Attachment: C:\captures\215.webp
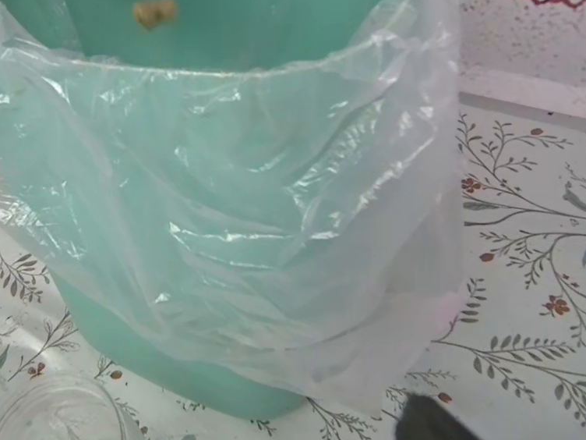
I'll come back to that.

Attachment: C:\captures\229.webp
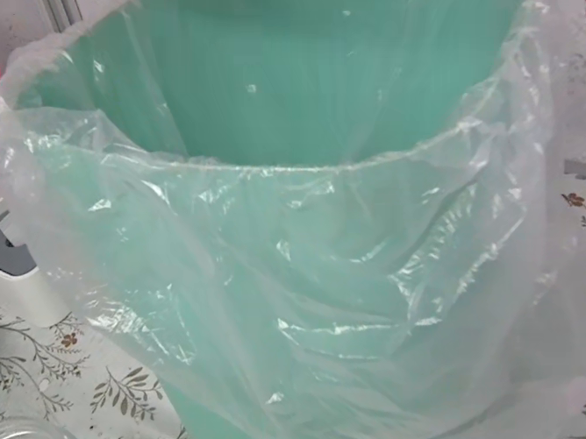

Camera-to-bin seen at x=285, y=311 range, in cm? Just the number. 20.1
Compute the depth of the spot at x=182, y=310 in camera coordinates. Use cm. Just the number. 21.4
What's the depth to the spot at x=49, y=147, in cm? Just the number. 20.6
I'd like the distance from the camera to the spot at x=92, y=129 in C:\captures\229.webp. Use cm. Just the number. 20.3
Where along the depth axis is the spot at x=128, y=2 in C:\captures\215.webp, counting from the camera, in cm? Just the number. 33.1
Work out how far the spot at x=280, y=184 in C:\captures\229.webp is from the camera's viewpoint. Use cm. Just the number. 17.8
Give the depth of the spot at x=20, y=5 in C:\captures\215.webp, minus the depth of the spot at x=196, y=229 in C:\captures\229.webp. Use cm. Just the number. 5.7
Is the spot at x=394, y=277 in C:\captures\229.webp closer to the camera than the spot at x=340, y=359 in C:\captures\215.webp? Yes
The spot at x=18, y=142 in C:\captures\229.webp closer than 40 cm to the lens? Yes
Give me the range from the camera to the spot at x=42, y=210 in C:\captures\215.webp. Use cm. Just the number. 18.6
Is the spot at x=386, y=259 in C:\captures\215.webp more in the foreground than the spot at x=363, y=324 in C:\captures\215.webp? Yes
